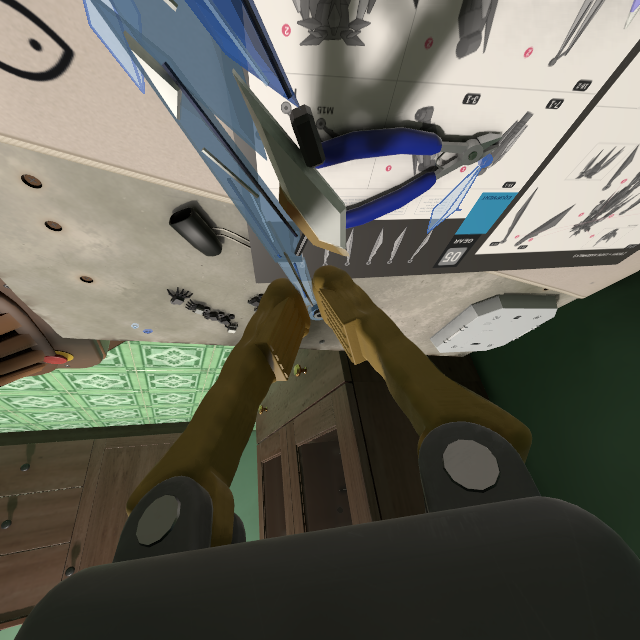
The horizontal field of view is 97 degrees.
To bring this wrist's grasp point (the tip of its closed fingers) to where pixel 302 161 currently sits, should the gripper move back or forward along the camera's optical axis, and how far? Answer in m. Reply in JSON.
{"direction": "back", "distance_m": 0.066}

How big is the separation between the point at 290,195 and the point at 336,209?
0.01 meters

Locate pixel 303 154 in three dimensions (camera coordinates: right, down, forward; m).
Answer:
(-0.004, -0.040, 0.067)

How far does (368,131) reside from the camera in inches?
5.61

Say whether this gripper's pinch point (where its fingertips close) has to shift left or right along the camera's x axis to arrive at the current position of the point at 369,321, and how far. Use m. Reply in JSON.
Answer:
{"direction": "right", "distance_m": 0.021}

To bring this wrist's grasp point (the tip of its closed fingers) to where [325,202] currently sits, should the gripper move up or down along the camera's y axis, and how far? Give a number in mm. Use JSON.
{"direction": "up", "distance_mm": 22}

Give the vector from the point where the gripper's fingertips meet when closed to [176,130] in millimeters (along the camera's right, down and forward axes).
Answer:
(-65, -81, 1)

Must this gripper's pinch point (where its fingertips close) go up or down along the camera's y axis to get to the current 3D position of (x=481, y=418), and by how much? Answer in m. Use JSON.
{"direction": "down", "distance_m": 0.032}

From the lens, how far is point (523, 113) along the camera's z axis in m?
0.15

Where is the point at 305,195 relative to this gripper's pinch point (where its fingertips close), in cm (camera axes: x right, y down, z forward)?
(0.1, -2.2, -6.0)

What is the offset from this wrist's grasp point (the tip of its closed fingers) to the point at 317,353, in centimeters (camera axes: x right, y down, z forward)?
(-0.2, 9.7, 58.6)

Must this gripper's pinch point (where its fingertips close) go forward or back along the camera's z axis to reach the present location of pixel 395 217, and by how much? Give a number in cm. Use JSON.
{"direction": "forward", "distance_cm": 6.5}

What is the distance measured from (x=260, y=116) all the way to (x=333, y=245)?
1.75 inches

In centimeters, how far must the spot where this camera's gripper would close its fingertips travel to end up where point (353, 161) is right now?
8.6

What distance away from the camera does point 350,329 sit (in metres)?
0.10

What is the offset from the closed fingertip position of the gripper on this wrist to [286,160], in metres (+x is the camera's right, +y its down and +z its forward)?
(-0.003, -0.027, -0.069)

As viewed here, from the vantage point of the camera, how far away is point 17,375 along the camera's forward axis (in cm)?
46.5

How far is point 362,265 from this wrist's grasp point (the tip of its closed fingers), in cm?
11.9

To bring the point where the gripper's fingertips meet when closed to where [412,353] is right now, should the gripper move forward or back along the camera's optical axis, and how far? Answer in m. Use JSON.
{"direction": "back", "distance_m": 0.057}
